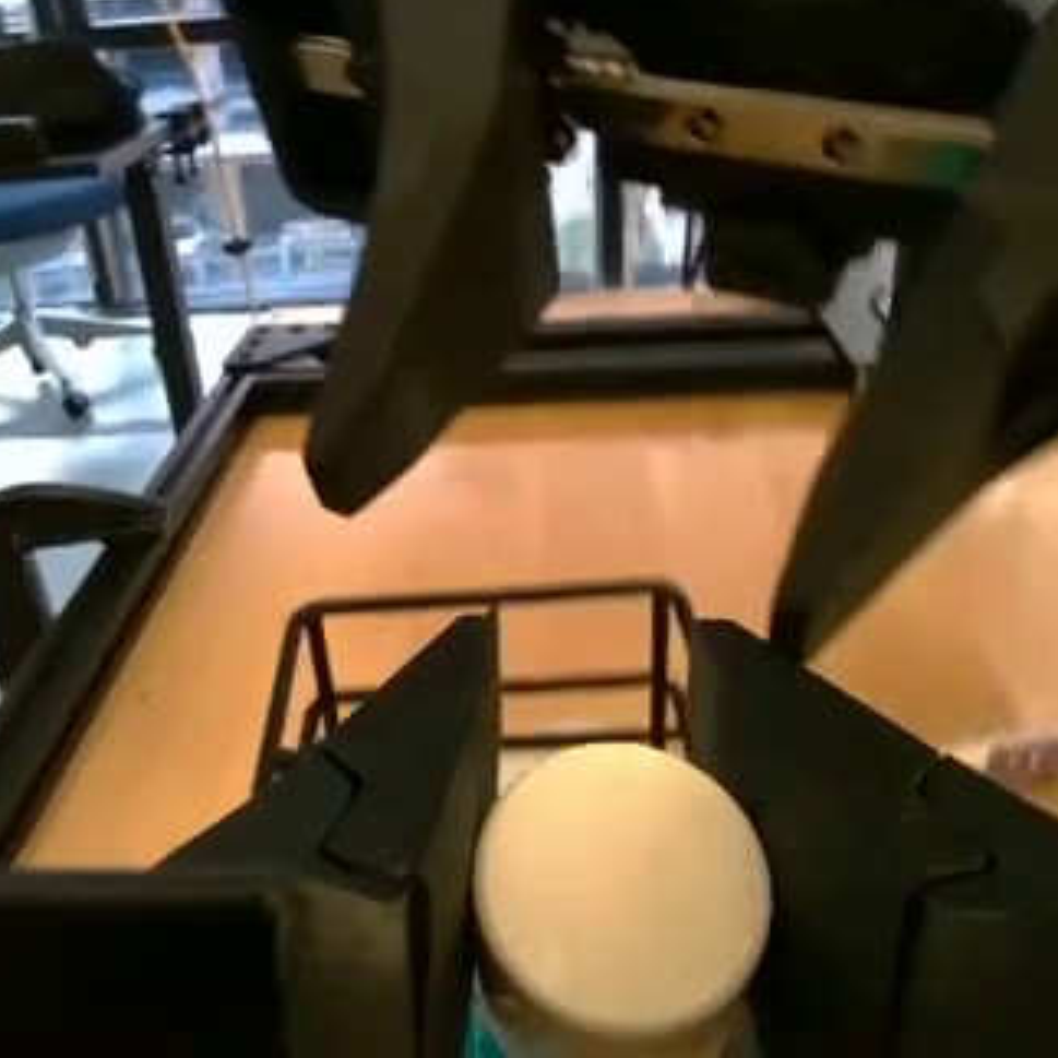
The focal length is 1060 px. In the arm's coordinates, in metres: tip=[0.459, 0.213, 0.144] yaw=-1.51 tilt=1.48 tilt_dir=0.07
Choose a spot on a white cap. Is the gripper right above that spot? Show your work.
White cap: at (617, 859)
Spot straight below the gripper: below the image
Offset right in the image ≈ -0.001 m
Offset up in the image ≈ -0.031 m (measured parallel to the ground, though from here the point appears above the landing spot)
Image right, in the arm's axes = (cos(yaw), sin(yaw)) = (cos(-1.51), sin(-1.51)) = (0.061, -0.998)
Image up, in the arm's axes = (-sin(yaw), cos(yaw)) = (0.998, 0.061)
Move = offset right * image right + offset up * image up = -0.001 * (0.061, -0.998) + (-0.031) * (0.998, 0.061) = (-0.031, -0.001) m
New position = tip + move = (0.459, 0.213) + (-0.031, -0.001) = (0.428, 0.212) m
Distance to move = sqrt((-0.031)^2 + (-0.001)^2) = 0.031 m
Lined up (within 0.02 m)? 0.031 >= 0.02, so no
